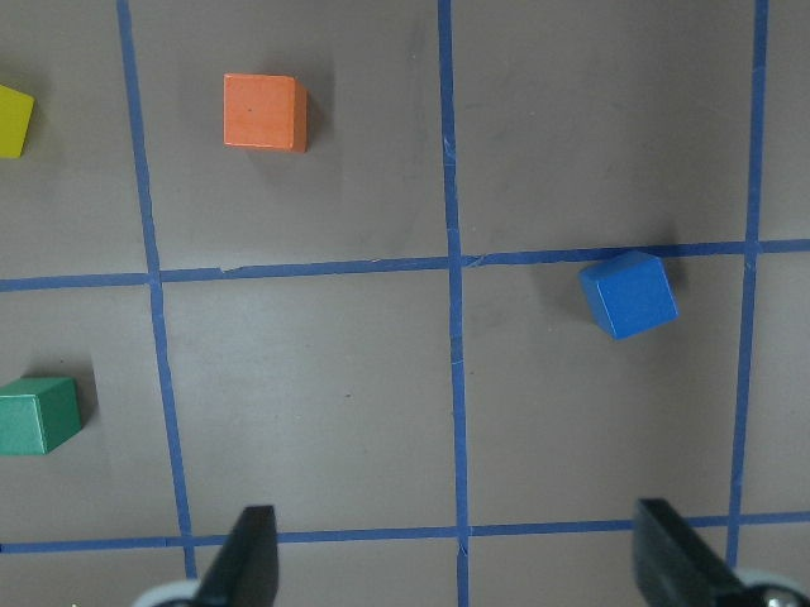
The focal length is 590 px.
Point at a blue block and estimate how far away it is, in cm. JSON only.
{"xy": [628, 291], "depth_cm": 42.4}
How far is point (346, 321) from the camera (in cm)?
48.3
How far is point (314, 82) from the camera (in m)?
0.450
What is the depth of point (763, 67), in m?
0.443
